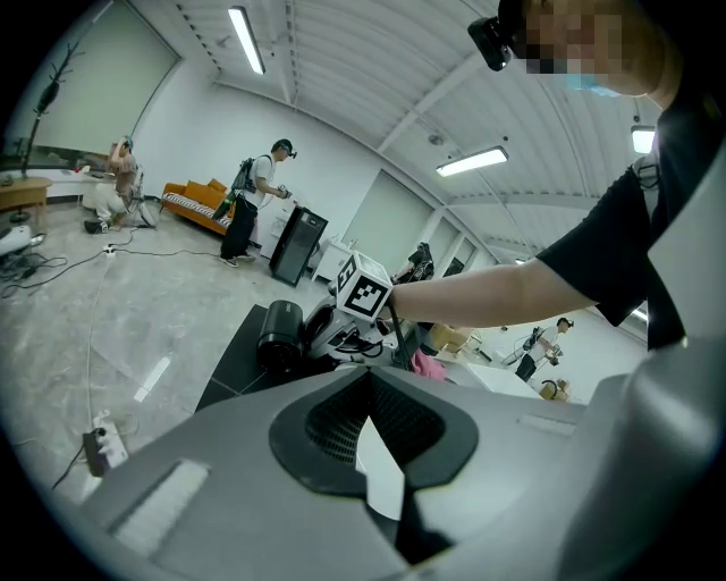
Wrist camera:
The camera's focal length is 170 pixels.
Which of these is closer to the viewer: point (421, 196) or point (323, 198)? Point (323, 198) sits closer.
Tell me if point (301, 141) is beyond 1 m from the camera. Yes or no? yes
Need the farther of point (495, 292) and point (290, 158) from the camera. Point (290, 158), it's more distant.
What's the range from the camera to point (332, 211)? Point (332, 211) sits about 3.09 m away.
